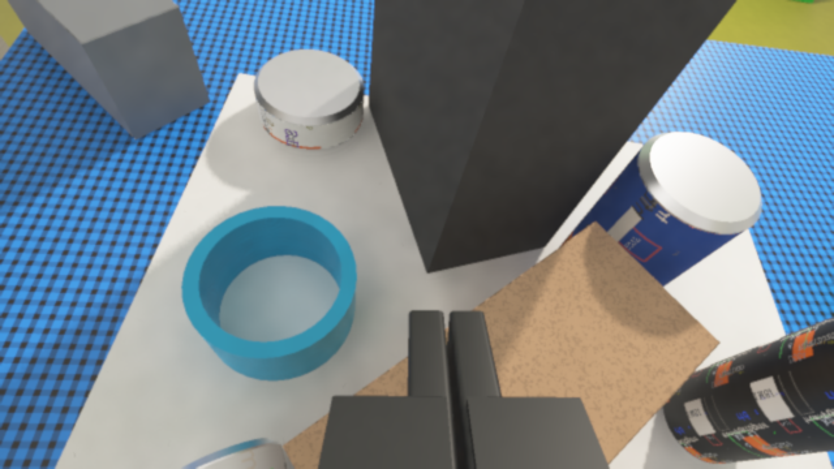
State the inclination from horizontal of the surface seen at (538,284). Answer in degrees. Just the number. 0
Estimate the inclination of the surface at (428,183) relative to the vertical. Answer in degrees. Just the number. 0
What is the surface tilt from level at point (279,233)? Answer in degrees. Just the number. 90
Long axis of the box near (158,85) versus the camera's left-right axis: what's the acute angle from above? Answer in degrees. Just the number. 42
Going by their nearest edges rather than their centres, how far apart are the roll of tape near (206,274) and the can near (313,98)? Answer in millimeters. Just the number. 84
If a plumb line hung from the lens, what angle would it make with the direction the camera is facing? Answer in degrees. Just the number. 32
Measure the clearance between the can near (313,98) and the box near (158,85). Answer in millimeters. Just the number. 40
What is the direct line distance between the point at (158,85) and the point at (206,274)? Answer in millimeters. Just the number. 164
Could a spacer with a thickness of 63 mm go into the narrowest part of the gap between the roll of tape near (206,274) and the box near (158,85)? yes
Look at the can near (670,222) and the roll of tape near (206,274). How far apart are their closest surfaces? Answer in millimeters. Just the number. 144
